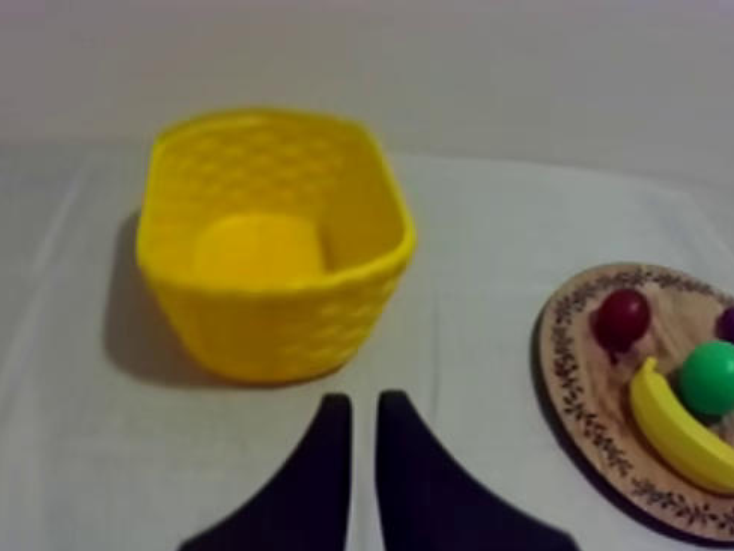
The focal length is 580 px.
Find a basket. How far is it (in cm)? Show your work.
Location: (272, 324)
Edges: (137, 246), (414, 246)
Apparent size = 414 − 137 = 277 px
Real size ≈ 18.3 cm
Depth = focal length × real size / apparent size = 580 × 18.3 / 277 = 38.3 cm
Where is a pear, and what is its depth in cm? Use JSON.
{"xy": [715, 377], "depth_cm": 41.7}
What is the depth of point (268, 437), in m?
0.402
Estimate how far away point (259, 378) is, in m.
0.423
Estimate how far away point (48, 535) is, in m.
0.317
